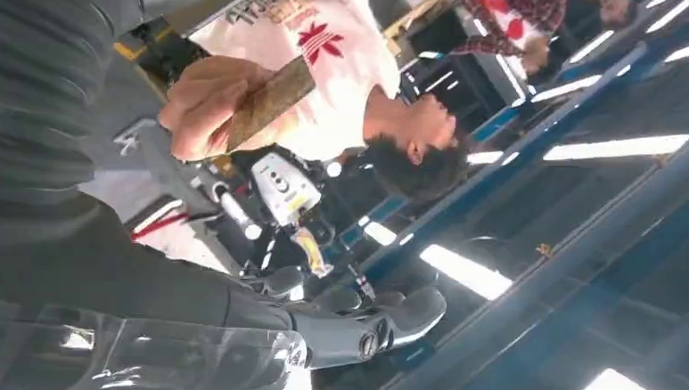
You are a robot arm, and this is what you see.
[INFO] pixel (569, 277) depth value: 213.8 cm
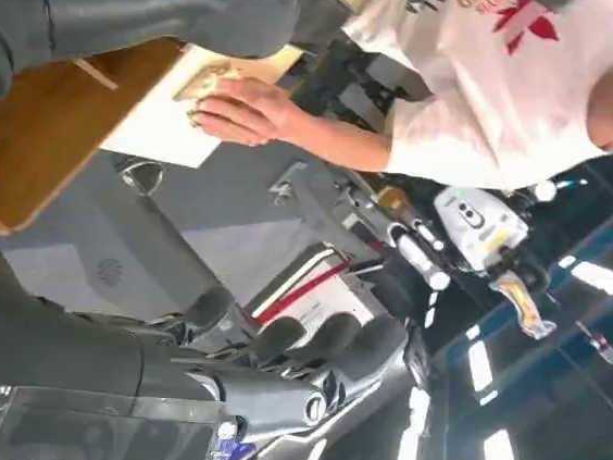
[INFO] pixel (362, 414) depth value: 491.2 cm
